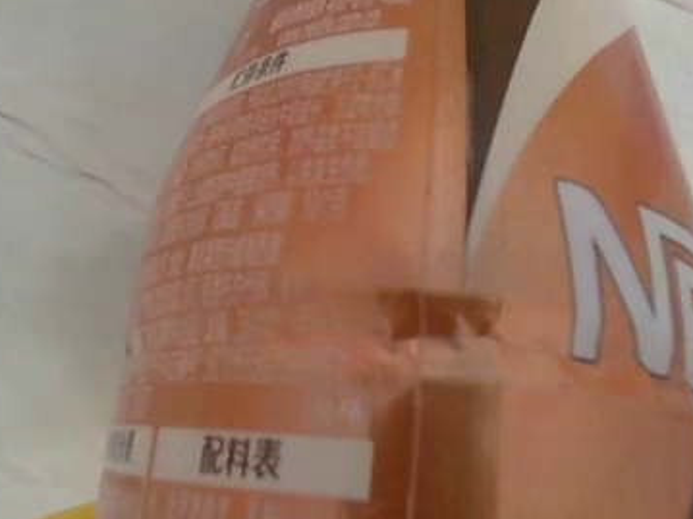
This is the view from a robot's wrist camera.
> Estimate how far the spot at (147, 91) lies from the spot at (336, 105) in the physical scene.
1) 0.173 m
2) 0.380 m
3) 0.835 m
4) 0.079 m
4
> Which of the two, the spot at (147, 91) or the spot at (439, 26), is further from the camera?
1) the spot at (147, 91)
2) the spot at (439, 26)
1
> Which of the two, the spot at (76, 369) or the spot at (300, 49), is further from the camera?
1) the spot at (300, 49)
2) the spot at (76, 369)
2
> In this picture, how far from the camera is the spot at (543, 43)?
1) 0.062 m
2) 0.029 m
1
